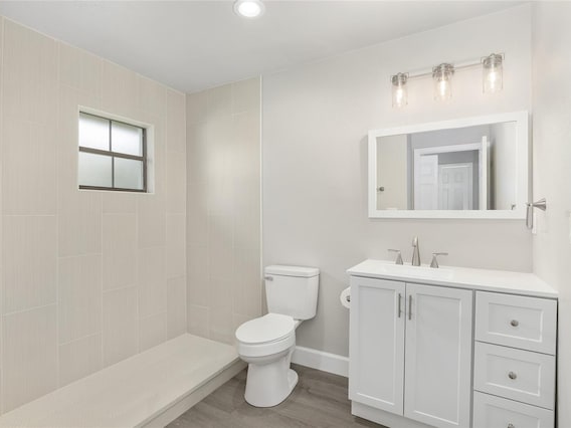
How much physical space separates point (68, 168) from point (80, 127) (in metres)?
0.37

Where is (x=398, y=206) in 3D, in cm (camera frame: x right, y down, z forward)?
(77, -5, 227)

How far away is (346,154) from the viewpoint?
97.1 inches

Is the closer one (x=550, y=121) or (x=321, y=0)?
(x=550, y=121)

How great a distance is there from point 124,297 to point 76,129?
1.32 m

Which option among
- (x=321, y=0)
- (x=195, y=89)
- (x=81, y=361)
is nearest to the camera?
(x=321, y=0)

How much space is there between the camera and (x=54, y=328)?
216cm

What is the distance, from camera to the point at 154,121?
2880mm

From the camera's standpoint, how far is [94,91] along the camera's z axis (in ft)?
7.95

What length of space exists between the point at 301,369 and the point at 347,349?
1.36ft

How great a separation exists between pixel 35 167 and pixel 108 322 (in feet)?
4.01

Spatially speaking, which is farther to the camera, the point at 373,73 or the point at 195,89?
the point at 195,89

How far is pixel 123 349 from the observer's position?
8.55 feet

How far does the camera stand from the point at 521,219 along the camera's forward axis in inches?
76.2

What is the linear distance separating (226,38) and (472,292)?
214 centimetres

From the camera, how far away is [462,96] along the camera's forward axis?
2099 millimetres

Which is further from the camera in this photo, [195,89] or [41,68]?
[195,89]

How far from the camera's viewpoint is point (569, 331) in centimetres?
131

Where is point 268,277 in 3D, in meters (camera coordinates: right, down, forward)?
(-0.13, 0.50, 2.61)

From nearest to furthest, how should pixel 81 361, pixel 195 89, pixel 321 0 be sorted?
pixel 321 0
pixel 81 361
pixel 195 89

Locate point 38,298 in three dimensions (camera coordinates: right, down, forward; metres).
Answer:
(-1.57, 0.54, 2.07)

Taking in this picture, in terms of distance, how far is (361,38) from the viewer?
2.27 meters

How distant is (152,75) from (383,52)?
6.12ft
